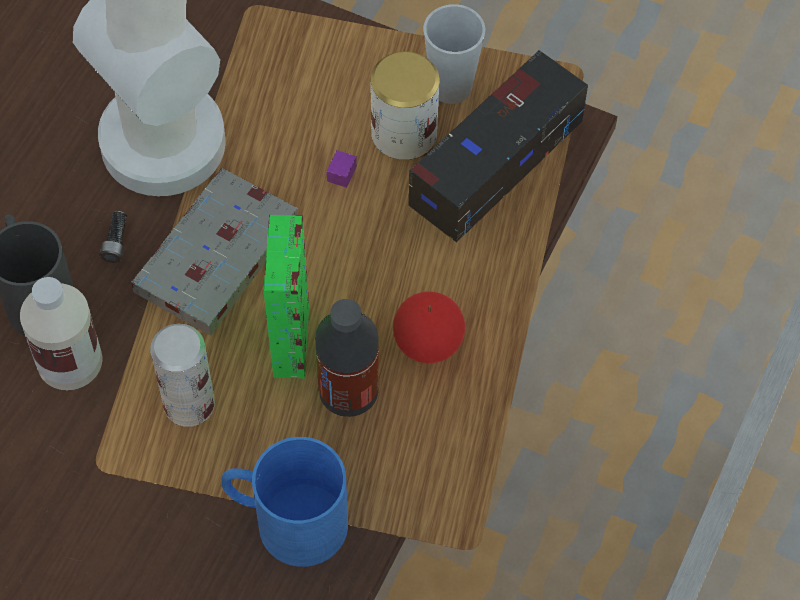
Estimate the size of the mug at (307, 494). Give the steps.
Real span: about 9.8 cm
Endpoints: (259, 527), (344, 470)
Span in the image = sqrt((344 - 259)^2 + (527 - 470)^2) = 102 px
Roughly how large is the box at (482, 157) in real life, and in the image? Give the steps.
Real span: about 22.7 cm
Endpoints: (423, 215), (571, 73)
Span in the image = sqrt((571 - 423)^2 + (215 - 73)^2) = 205 px
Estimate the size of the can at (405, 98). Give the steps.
Real span: about 12.4 cm
Endpoints: (405, 51), (405, 159)
Span in the image = 159 - 51 = 108 px
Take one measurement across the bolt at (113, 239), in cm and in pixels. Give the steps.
Real span: about 5.6 cm
Endpoints: (109, 261), (120, 211)
Span in the image = sqrt((120 - 109)^2 + (261 - 211)^2) = 51 px
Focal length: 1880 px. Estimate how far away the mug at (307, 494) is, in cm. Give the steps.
Distance from the camera = focal length * real span / span in the image = 1880 * 9.8 / 102 = 180.6 cm
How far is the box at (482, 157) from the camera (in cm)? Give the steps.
Distance from the camera = focal length * real span / span in the image = 1880 * 22.7 / 205 = 208.2 cm
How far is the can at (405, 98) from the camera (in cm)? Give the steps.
Distance from the camera = focal length * real span / span in the image = 1880 * 12.4 / 108 = 215.9 cm
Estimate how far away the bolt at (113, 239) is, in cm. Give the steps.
Distance from the camera = focal length * real span / span in the image = 1880 * 5.6 / 51 = 206.4 cm
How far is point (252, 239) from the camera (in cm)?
202.1
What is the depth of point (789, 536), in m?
2.612
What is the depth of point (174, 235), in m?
2.023
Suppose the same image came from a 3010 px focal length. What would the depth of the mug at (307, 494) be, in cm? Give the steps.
Distance from the camera = focal length * real span / span in the image = 3010 * 9.8 / 102 = 289.2 cm
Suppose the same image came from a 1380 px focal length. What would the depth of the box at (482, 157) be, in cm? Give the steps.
Distance from the camera = focal length * real span / span in the image = 1380 * 22.7 / 205 = 152.8 cm
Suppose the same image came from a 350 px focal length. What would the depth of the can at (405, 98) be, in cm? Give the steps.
Distance from the camera = focal length * real span / span in the image = 350 * 12.4 / 108 = 40.2 cm
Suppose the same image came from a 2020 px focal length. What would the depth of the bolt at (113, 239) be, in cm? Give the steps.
Distance from the camera = focal length * real span / span in the image = 2020 * 5.6 / 51 = 221.8 cm
